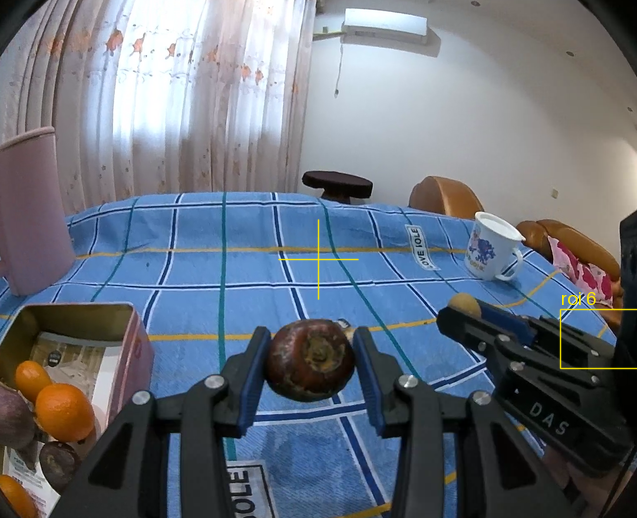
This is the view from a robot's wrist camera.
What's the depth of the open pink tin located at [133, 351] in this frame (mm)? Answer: 128 mm
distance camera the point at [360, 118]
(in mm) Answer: 2194 mm
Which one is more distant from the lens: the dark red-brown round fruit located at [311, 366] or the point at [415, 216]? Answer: the point at [415, 216]
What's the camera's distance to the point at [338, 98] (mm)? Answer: 2148 mm
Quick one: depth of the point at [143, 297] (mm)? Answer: 222 mm
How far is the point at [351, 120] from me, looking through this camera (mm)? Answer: 2224 mm
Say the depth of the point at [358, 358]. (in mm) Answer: 101 mm
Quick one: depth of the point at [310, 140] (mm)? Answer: 2373 mm
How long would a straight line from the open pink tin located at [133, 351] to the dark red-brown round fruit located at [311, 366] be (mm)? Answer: 127 mm
